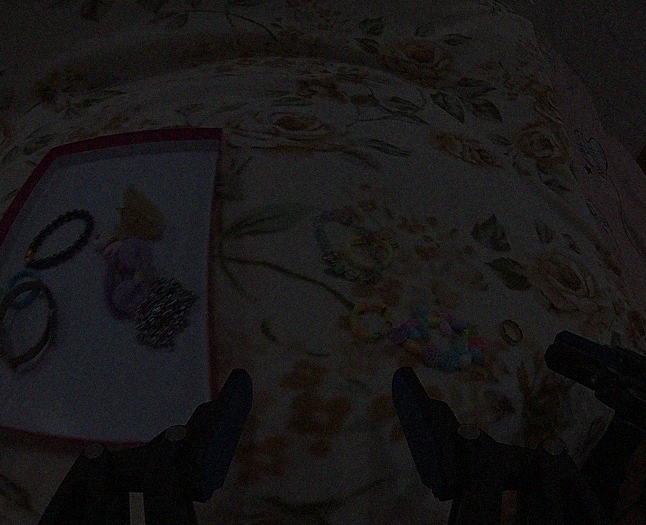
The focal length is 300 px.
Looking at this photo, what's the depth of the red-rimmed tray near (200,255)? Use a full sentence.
Along the camera's viewing axis, the red-rimmed tray near (200,255) is 8.0 inches out.
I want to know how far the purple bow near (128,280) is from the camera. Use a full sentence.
Seen from the camera, the purple bow near (128,280) lies at a depth of 6.2 inches.
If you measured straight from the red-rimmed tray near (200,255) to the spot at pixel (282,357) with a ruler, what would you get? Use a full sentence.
A string stretched from the red-rimmed tray near (200,255) to the spot at pixel (282,357) would measure 3.8 inches.
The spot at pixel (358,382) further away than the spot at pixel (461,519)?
yes
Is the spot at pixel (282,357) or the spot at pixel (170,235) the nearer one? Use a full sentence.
Depth-wise, of the spot at pixel (282,357) and the spot at pixel (170,235), the nearer is the spot at pixel (282,357).
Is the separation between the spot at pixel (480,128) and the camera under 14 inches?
no
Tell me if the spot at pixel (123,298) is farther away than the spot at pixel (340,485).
yes
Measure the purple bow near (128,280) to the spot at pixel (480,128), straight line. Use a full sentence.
The 3D distance between the purple bow near (128,280) and the spot at pixel (480,128) comes to 25.4 inches.
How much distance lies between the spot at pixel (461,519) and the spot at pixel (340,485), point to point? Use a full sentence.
The straight-line distance between the spot at pixel (461,519) and the spot at pixel (340,485) is 3.9 inches.
